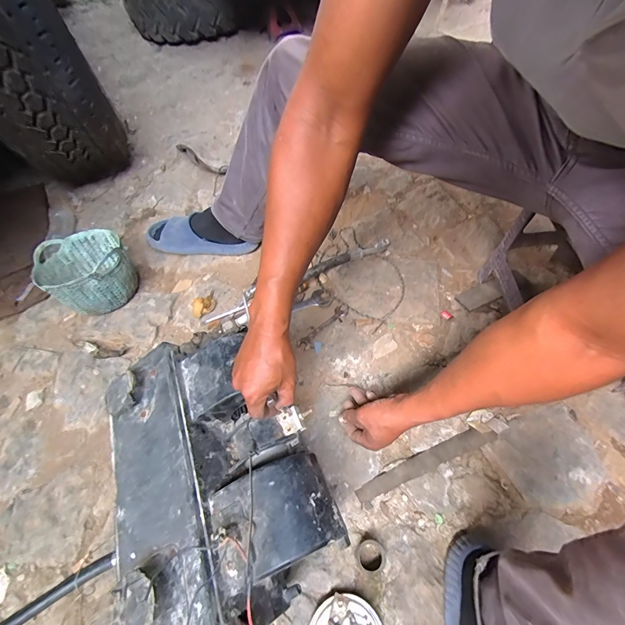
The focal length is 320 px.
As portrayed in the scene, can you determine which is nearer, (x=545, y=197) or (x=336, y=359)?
(x=545, y=197)

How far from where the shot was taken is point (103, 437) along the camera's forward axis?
0.614 metres

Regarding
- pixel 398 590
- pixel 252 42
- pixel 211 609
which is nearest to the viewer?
pixel 211 609

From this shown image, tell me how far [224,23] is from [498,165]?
175.2 cm

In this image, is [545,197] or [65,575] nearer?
[545,197]

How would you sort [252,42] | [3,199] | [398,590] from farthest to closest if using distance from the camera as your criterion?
[252,42] → [3,199] → [398,590]

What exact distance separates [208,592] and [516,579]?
0.322m

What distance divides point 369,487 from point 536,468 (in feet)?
0.896

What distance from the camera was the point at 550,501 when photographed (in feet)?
1.653

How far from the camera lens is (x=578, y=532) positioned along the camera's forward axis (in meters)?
0.487

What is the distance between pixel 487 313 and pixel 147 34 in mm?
2065

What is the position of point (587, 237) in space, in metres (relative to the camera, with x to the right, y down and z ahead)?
(0.275, -0.075, 0.322)

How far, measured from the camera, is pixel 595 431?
561mm

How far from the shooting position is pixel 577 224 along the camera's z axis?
334 millimetres

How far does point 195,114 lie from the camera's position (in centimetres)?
130.1

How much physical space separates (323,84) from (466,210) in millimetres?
706

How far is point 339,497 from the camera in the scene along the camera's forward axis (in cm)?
54.6

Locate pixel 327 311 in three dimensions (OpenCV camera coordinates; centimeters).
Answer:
(3.4, -0.3, 74.8)

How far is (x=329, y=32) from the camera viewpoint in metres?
0.272

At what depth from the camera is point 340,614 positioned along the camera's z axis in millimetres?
442

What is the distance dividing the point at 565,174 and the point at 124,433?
0.661m

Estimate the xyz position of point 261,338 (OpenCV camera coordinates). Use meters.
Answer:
(-0.062, 0.031, 0.389)

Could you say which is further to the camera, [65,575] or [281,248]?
[65,575]
